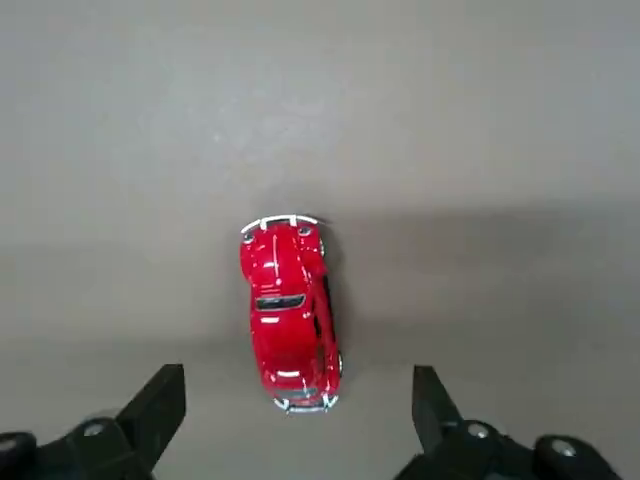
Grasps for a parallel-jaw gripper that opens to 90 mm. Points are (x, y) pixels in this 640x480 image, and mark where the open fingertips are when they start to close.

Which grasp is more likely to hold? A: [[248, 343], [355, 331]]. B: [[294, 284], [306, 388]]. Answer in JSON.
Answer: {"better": "A", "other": "too_narrow"}

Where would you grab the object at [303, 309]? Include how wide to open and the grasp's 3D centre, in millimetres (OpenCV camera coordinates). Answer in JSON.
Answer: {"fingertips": [[244, 321], [351, 308]], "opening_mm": 63, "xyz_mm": [-14, 40, 222]}

